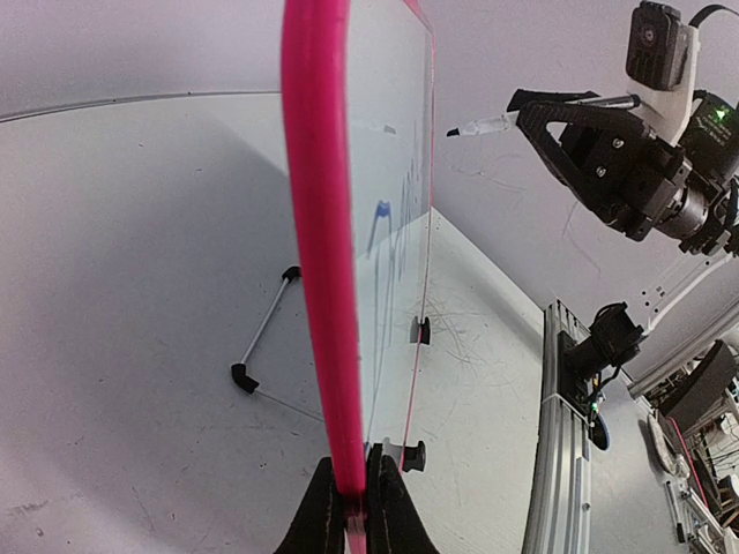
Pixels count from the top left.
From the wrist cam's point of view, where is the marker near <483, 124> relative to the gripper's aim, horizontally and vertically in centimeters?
right: 6.8, then up: 7.4
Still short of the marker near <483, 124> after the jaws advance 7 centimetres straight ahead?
Yes
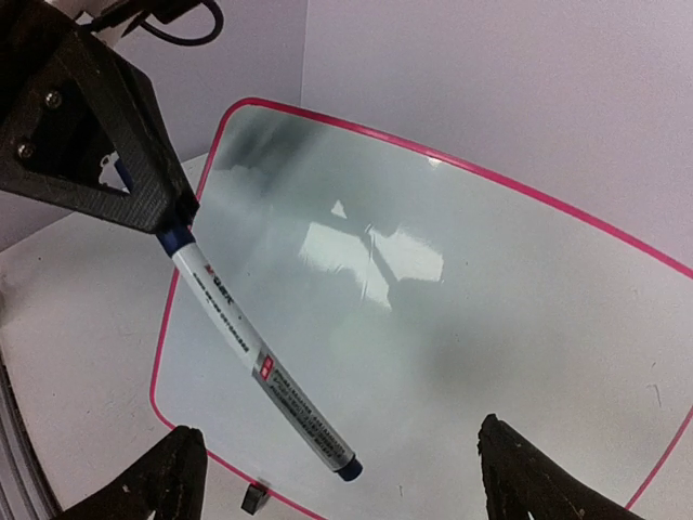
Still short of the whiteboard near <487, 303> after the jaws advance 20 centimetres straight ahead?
No
